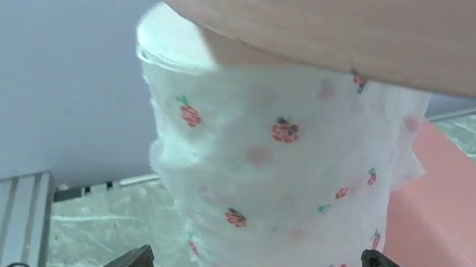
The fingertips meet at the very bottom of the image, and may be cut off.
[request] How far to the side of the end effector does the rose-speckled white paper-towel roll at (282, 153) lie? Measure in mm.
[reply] right by 9 millimeters
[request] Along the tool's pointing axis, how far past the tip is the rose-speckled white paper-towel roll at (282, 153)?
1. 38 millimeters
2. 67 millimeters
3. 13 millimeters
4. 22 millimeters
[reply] 1
